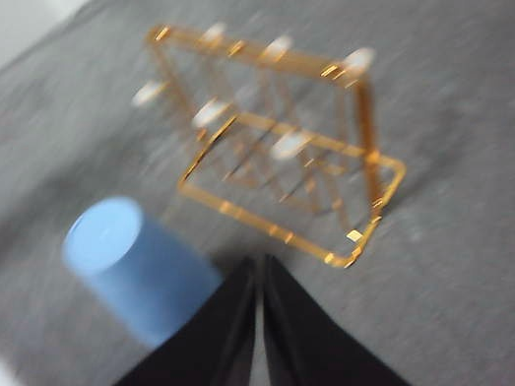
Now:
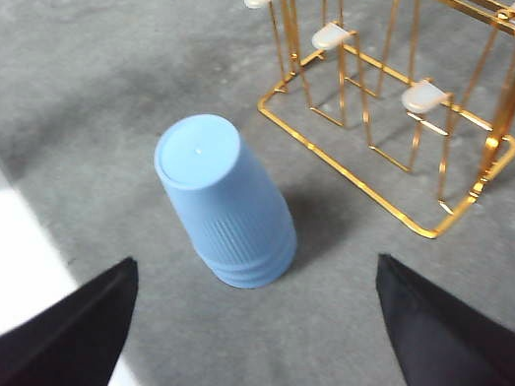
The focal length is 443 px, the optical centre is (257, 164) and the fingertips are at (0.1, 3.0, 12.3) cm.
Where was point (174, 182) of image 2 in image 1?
[86, 266]
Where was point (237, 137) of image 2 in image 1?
[140, 212]
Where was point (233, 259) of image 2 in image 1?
[164, 330]
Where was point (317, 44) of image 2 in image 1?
[199, 123]
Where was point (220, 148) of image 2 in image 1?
[124, 226]
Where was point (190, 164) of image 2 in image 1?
[99, 247]
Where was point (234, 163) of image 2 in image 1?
[138, 236]
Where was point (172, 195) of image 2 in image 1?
[89, 279]
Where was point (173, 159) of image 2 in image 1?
[82, 246]
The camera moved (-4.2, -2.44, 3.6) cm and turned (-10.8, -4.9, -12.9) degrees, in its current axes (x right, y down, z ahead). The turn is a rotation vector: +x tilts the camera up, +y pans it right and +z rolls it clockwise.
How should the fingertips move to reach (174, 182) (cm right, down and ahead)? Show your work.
Match in image 1: (86, 266)
Lens distortion: small
Corrected for the turn = (86, 266) rotated by (10.8, 4.9, 12.9) degrees = (122, 145)
Disparity in x = 122 − 174 = -52 px
Pixels from centre = 122 − 257 = -135 px
Depth = (focal length × move right − pixels from centre × move ahead) ÷ disparity = (443 × (-4.2) − (-135) × 3.6) ÷ (-52) = (-1860.6 − (-486)) ÷ (-52) = -1374.6 ÷ (-52) = 26.4 cm
Right of the camera = (x − centre x) × depth ÷ focal length = (174 − 257) × 26.4 ÷ 443 = -4.9 cm
Down from the camera = (y − centre y) × depth ÷ focal length = (182 − 164) × 26.4 ÷ 443 = 1.1 cm
From the fingertips = (right, down, depth) − fingertips = (-4.9, 1.1, 26.4) − (0.1, 3.0, 12.3) = (-5.0, -1.9, 14.1) cm
Between the fingers? no
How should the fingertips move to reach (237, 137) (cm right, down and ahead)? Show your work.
Match in image 1: (140, 212)
Lens distortion: small
Corrected for the turn = (140, 212) rotated by (10.8, 4.9, 12.9) degrees = (181, 106)
Disparity in x = 181 − 237 = -56 px
Pixels from centre = 181 − 257 = -76 px
Depth = (focal length × move right − pixels from centre × move ahead) ÷ disparity = (443 × (-4.2) − (-76) × 3.6) ÷ (-56) = (-1860.6 − (-273.6)) ÷ (-56) = -1587 ÷ (-56) = 28.3 cm
Right of the camera = (x − centre x) × depth ÷ focal length = (237 − 257) × 28.3 ÷ 443 = -1.3 cm
Down from the camera = (y − centre y) × depth ÷ focal length = (137 − 164) × 28.3 ÷ 443 = -1.7 cm
From the fingertips = (right, down, depth) − fingertips = (-1.3, -1.7, 28.3) − (0.1, 3.0, 12.3) = (-1.4, -4.7, 16.0) cm
Between the fingers? no
